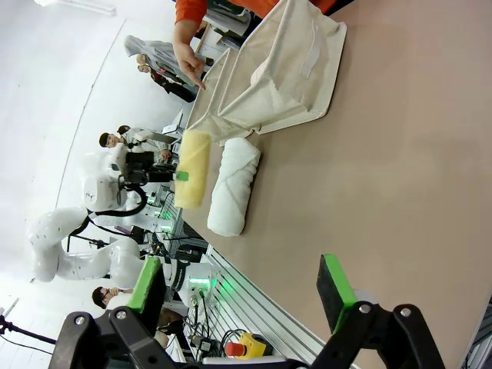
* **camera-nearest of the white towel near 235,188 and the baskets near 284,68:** baskets
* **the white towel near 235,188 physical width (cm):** 8
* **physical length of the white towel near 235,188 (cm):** 22
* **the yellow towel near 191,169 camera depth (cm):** 73
